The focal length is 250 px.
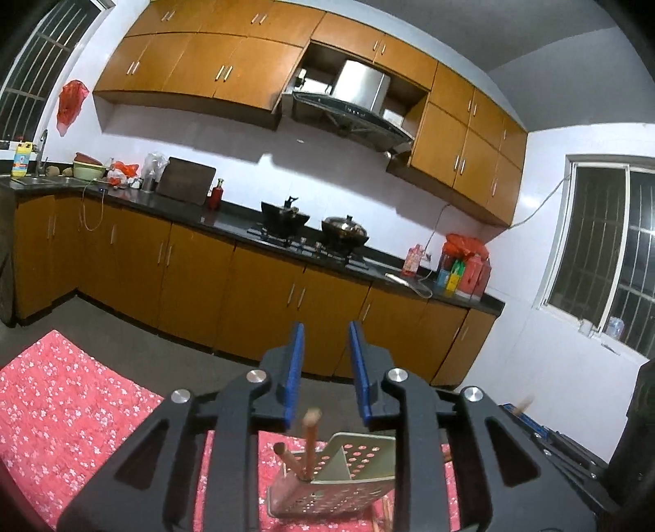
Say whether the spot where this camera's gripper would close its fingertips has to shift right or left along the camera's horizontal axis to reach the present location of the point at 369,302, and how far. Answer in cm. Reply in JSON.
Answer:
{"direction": "right", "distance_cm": 23.9}

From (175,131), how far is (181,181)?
1.472ft

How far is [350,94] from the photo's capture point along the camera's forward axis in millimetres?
1345

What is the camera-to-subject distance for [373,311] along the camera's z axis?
4.640ft

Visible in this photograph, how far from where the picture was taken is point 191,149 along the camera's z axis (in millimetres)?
1524

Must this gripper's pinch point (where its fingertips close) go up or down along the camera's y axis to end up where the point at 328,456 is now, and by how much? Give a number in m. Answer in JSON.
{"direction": "down", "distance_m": 0.188}

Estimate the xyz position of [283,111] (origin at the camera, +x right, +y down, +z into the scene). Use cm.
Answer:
(-29.2, -106.9, 147.1)

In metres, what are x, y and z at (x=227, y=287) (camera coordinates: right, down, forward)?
(-0.520, 0.109, 1.247)

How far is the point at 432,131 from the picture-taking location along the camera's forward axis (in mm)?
1415

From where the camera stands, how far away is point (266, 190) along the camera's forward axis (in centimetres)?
169.2

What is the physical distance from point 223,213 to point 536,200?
2.39 m

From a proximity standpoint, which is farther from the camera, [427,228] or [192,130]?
[427,228]

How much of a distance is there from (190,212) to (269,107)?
769mm

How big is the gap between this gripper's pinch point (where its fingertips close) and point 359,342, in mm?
36

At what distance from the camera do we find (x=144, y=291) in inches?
45.91

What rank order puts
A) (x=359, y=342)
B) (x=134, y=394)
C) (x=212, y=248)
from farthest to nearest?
(x=212, y=248)
(x=134, y=394)
(x=359, y=342)

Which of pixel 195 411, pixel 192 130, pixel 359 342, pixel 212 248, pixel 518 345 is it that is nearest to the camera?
pixel 195 411

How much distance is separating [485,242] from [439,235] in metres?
0.49

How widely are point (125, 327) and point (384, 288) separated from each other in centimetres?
160.7

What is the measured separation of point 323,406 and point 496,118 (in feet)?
8.13

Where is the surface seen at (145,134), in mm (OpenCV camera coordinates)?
(-1438, -1059, 1405)

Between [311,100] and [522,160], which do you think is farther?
[522,160]

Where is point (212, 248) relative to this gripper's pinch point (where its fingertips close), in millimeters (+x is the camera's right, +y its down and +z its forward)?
(-578, -128, 1054)

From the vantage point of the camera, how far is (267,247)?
1234 millimetres

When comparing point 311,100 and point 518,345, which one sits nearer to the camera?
point 311,100

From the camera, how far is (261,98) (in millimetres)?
1210

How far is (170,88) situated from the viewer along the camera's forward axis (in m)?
1.07
